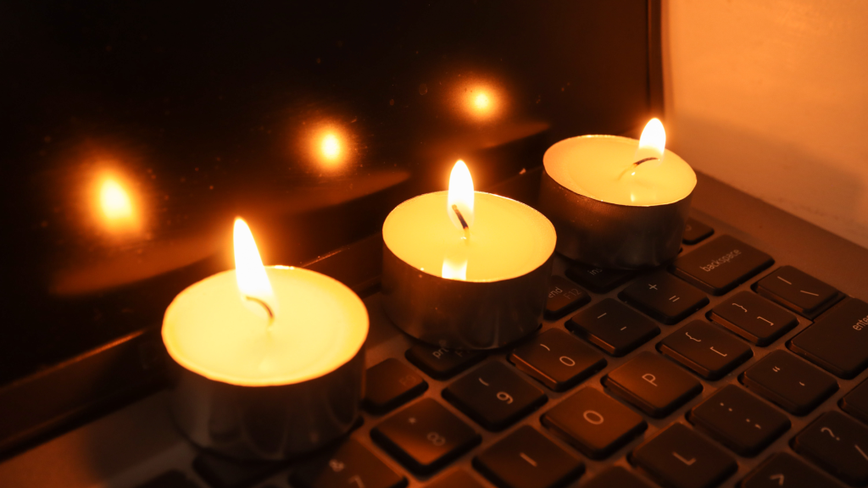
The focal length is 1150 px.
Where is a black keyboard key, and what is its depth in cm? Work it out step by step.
Pixel: (425, 436)
Edges: (370, 434), (481, 439)
Apparent size = sqrt((481 - 370)^2 + (439 - 434)^2) = 111 px
Physical size: about 2.0 cm
Distance = focal length * physical size / apparent size = 1150 * 2.0 / 111 = 20.7 cm
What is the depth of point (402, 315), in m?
0.24
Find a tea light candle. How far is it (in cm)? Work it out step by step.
Pixel: (266, 357)
Edges: (236, 222), (287, 457)
Apparent size = sqrt((287 - 236)^2 + (457 - 222)^2) = 240 px
Physical size: about 4.5 cm
Distance = focal length * physical size / apparent size = 1150 * 4.5 / 240 = 21.6 cm
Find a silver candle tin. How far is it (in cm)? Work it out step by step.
Pixel: (268, 413)
Edges: (175, 419), (358, 406)
Apparent size = sqrt((358 - 175)^2 + (419 - 406)^2) = 183 px
Physical size: about 3.3 cm
Distance = focal length * physical size / apparent size = 1150 * 3.3 / 183 = 20.7 cm
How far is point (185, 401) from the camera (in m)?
0.21
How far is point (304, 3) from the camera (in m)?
0.23
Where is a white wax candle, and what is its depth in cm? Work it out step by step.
Pixel: (261, 341)
Edges: (163, 335), (367, 324)
Apparent size = sqrt((367 - 163)^2 + (335 - 324)^2) = 204 px
Physical size: about 3.9 cm
Distance = focal length * physical size / apparent size = 1150 * 3.9 / 204 = 22.0 cm
